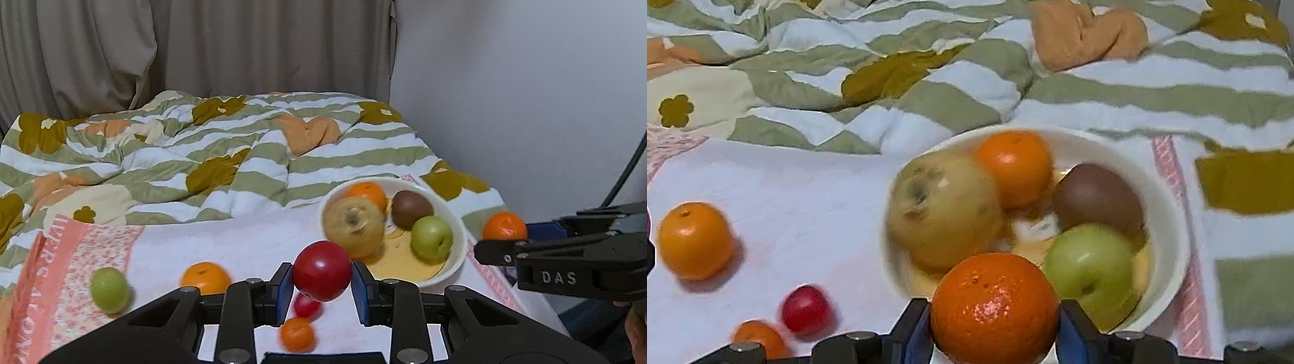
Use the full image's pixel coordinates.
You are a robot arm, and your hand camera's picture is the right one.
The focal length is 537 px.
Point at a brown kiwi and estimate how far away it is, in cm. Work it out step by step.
Position in the image: (1098, 197)
Opposite edges: (1054, 192), (1143, 207)
Apparent size = √((1143 − 1054)² + (207 − 192)²) = 90 px
Real size ≈ 5.9 cm
Depth = focal length × real size ÷ apparent size = 537 × 5.9 ÷ 90 = 35.2 cm
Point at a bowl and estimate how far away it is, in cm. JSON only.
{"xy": [1173, 247], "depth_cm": 32.1}
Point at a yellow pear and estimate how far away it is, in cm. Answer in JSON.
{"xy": [945, 210], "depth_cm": 30.3}
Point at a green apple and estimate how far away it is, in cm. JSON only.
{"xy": [1090, 272], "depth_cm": 28.5}
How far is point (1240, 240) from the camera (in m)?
0.50
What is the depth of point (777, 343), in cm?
28.2
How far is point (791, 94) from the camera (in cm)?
80.8
